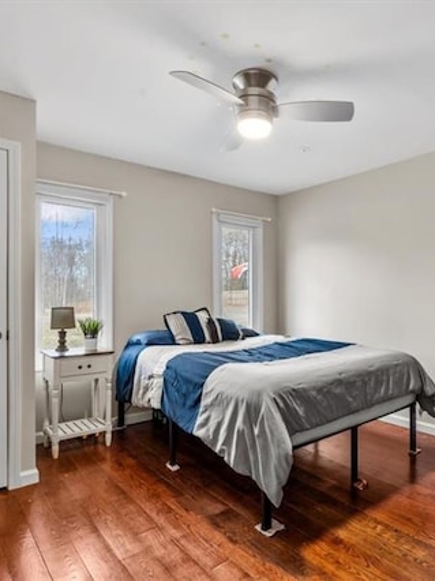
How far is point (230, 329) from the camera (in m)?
3.839
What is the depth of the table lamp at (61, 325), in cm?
309.7
